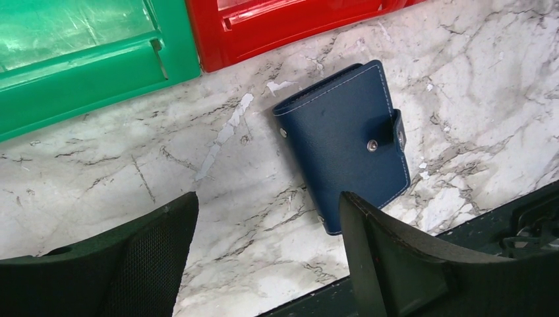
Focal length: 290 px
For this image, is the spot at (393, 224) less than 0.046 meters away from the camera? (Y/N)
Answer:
N
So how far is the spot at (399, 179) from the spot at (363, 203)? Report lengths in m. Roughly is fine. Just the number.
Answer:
0.11
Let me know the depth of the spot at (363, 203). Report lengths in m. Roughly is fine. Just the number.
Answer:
0.12
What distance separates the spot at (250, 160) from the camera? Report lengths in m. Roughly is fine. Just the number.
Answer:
0.19
